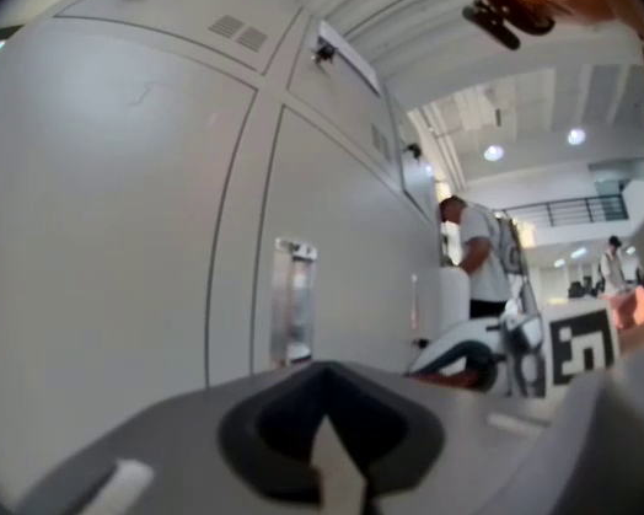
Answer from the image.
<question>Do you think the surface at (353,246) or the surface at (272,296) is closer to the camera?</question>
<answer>the surface at (272,296)</answer>
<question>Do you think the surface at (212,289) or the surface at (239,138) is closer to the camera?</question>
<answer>the surface at (212,289)</answer>
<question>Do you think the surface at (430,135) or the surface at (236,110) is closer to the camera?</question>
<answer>the surface at (236,110)</answer>
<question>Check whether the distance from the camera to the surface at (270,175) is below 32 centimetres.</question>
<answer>Yes.</answer>
